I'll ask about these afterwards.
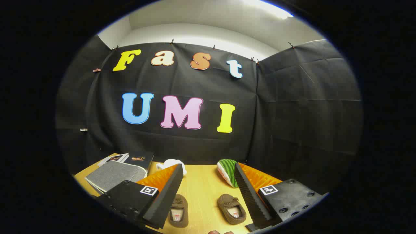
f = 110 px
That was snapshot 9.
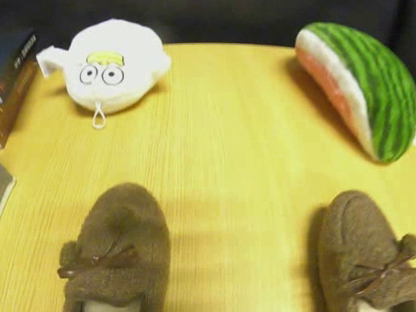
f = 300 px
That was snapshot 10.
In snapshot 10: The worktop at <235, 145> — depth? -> 38.3 centimeters
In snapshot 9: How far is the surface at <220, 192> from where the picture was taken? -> 44.2 centimeters
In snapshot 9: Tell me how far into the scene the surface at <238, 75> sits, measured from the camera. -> 105.9 centimeters
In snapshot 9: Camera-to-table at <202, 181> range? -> 55.2 centimeters
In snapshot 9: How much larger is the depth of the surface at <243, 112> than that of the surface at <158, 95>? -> 25.2 centimeters
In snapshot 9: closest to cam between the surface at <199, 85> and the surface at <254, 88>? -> the surface at <199, 85>
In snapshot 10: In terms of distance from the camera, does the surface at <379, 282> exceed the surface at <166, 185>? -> no
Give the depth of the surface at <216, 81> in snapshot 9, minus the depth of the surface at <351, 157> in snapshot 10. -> 62.5 centimeters
